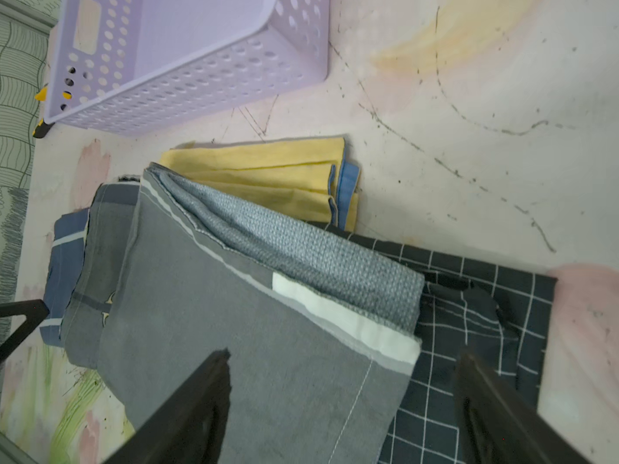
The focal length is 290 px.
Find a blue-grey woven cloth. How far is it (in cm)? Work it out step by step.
Location: (308, 253)
Endpoints: (273, 269), (297, 220)
Apparent span = sqrt((297 - 273)^2 + (269 - 220)^2) = 55 px
Actual span: about 3.2 cm
Distance = focal length * actual span / apparent span = 290 * 3.2 / 55 = 16.9 cm
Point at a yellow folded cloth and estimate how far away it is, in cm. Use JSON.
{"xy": [264, 167], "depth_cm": 25.3}
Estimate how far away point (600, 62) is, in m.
0.160
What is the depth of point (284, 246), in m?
0.187
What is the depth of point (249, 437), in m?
0.198
